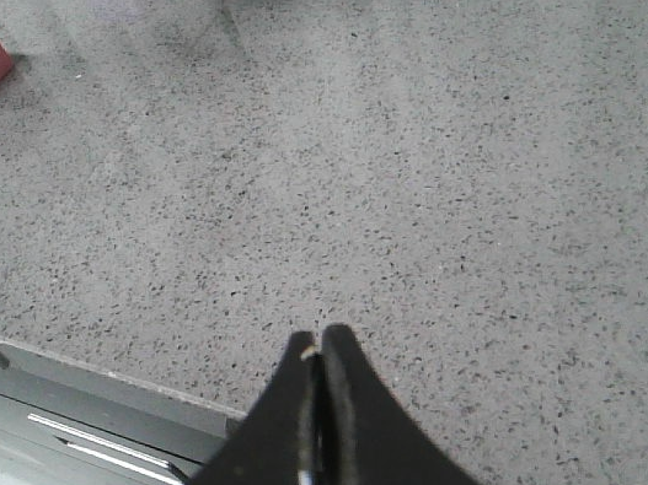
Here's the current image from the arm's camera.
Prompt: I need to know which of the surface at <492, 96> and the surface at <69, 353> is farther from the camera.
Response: the surface at <492, 96>

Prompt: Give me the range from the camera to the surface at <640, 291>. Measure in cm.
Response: 25.8 cm

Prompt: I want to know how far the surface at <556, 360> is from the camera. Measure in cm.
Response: 24.8 cm

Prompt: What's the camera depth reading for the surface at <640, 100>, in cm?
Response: 32.6 cm

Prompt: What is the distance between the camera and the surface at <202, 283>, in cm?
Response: 31.0 cm

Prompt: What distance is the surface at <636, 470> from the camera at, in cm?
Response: 21.8 cm

